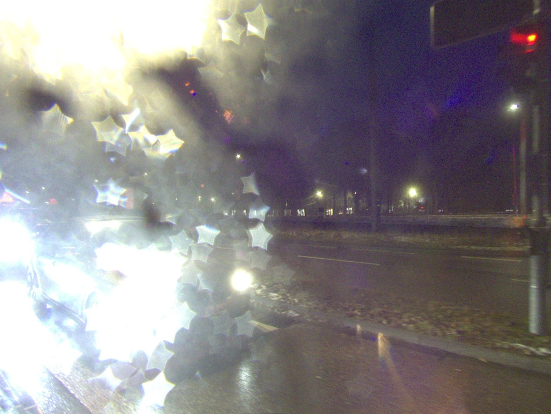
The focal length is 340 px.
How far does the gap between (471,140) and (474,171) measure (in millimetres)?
4441

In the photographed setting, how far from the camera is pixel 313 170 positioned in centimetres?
6098

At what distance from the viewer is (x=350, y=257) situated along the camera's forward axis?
1107 cm

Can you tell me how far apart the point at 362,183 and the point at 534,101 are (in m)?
48.9

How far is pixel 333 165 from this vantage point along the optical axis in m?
63.6

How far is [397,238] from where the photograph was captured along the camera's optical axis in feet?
48.6

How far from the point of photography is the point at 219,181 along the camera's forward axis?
77.7 m

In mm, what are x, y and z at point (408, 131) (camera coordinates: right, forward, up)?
(19221, 49478, 10560)

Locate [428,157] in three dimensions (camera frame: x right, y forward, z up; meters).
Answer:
(21.16, 47.41, 6.57)

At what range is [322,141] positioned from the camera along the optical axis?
214ft

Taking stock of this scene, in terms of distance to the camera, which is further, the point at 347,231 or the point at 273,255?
the point at 347,231

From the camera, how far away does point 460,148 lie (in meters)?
47.1

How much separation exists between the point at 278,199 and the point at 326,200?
9715 millimetres

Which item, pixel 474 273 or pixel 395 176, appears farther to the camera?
pixel 395 176

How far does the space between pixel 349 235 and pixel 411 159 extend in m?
32.9

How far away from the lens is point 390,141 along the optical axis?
5417 centimetres

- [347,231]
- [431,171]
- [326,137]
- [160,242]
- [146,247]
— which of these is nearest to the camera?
[160,242]

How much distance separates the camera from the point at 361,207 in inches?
2047

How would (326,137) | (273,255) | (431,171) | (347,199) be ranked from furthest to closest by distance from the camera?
(326,137)
(347,199)
(431,171)
(273,255)

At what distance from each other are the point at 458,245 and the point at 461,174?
41477 mm

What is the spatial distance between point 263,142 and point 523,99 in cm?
6223

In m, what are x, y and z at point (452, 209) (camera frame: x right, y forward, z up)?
(24.63, 47.81, -0.41)

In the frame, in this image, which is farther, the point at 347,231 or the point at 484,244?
the point at 347,231
